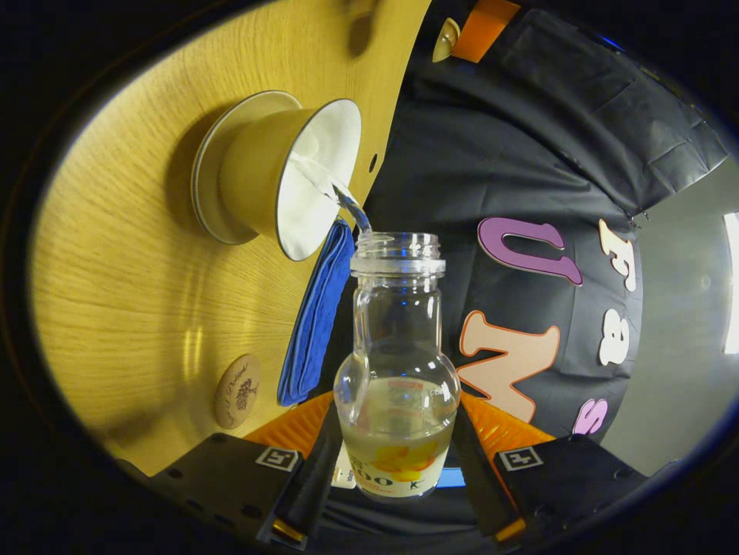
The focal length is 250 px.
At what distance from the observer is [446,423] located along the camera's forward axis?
3.49 inches

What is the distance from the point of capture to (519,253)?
614 millimetres

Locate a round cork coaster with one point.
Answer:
(237, 391)

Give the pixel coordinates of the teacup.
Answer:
(276, 181)

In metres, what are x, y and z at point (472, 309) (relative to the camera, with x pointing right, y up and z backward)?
(0.258, -0.091, -0.575)

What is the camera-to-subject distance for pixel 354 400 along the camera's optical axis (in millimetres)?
93

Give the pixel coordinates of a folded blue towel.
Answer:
(315,316)

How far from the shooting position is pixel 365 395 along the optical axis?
0.091 meters

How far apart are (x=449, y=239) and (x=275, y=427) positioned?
636 mm

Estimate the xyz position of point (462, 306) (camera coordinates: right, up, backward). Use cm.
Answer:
(23.1, -8.2, -57.9)

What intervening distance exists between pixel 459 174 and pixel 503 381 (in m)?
0.714

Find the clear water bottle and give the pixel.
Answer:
(398, 361)

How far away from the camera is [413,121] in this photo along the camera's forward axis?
2.115 feet

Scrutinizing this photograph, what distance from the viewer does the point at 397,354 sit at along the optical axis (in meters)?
0.094

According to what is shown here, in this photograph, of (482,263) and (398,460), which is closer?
(398,460)

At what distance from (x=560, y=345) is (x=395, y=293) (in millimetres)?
758

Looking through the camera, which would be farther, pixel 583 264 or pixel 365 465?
pixel 583 264

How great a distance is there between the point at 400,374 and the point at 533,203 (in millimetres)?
859

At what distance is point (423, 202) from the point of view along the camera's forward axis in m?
0.666

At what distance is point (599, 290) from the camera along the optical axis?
1.988 feet

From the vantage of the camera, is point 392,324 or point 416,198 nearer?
point 392,324
